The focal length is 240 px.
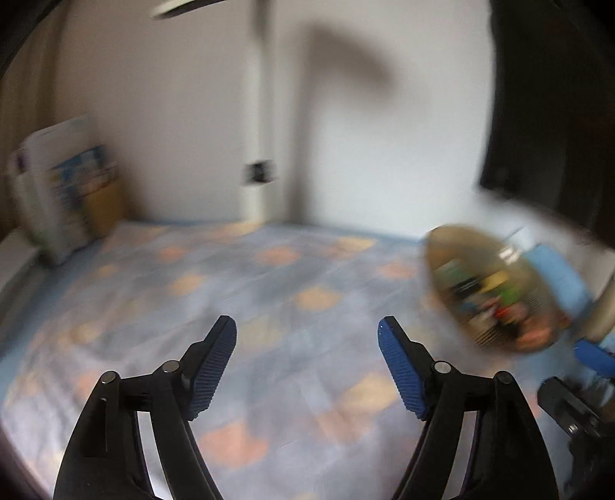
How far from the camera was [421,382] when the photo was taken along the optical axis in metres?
0.064

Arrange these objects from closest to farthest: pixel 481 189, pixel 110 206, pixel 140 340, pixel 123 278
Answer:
1. pixel 140 340
2. pixel 481 189
3. pixel 123 278
4. pixel 110 206

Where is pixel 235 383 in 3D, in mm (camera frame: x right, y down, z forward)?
(-70, 129, 210)

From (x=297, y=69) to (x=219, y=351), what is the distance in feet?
1.281

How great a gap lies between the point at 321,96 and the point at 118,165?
465mm

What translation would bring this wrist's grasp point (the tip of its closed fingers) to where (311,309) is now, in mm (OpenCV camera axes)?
(10, 33, 167)

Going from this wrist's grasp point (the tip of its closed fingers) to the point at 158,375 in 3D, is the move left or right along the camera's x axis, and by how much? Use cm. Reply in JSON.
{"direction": "left", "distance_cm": 5.1}

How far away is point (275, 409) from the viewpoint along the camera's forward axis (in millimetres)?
192

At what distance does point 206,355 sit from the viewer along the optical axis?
77 millimetres

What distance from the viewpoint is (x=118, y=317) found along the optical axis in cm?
24.8

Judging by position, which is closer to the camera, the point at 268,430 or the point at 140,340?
the point at 268,430

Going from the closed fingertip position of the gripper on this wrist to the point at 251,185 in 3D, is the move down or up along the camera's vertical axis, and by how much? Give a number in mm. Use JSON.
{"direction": "up", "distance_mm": 139}

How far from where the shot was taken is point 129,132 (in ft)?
1.136

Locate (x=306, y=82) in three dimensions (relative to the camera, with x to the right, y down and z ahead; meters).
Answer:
(0.003, -0.276, 0.300)

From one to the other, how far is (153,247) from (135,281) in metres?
0.085

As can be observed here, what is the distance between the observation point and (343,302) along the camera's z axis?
309mm

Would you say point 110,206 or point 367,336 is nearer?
point 367,336

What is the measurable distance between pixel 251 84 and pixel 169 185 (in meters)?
0.286

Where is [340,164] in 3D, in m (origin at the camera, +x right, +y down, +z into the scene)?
(0.062, -0.158, 0.379)

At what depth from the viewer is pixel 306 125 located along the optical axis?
344mm

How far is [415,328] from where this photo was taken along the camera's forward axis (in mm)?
273

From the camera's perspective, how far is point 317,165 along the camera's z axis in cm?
38.4

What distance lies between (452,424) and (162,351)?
28.1 centimetres

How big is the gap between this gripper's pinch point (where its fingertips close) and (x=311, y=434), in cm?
13.5

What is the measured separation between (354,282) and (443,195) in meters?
0.250

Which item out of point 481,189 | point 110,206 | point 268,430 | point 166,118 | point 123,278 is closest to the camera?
point 268,430

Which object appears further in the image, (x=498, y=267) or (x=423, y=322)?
(x=498, y=267)
